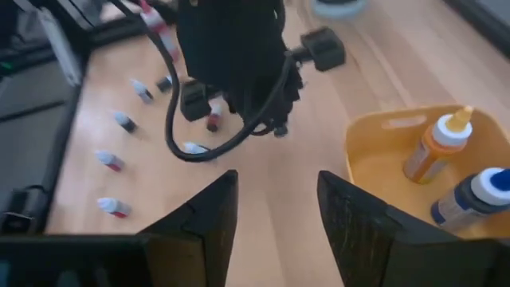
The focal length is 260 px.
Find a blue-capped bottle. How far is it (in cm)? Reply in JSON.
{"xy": [479, 198], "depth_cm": 20.9}
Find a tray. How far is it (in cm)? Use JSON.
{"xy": [385, 134], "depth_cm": 29.8}
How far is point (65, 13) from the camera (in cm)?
53.5
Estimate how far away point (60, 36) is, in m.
0.533
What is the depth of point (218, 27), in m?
0.147
